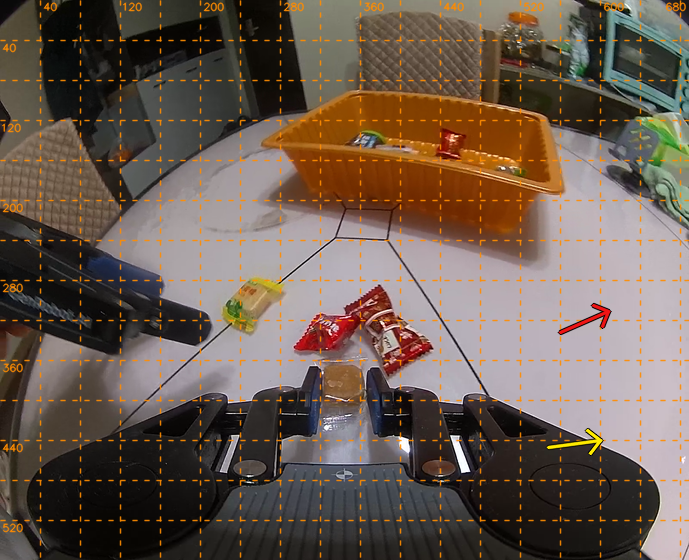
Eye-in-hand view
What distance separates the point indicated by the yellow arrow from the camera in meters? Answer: around 0.135 m
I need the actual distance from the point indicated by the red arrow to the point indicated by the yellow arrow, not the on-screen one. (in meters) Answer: around 0.109 m
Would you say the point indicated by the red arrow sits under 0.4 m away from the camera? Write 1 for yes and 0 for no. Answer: 1
